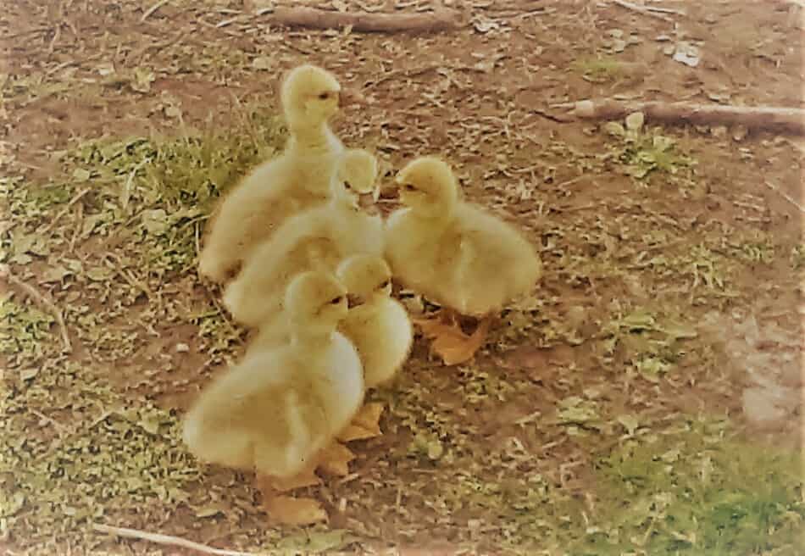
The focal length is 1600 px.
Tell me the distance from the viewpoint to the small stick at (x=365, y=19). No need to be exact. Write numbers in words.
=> One hundred seventy-nine centimetres
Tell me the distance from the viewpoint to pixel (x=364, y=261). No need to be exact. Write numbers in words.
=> One hundred sixty-four centimetres
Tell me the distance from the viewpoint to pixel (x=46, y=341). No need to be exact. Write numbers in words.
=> One hundred seventy centimetres
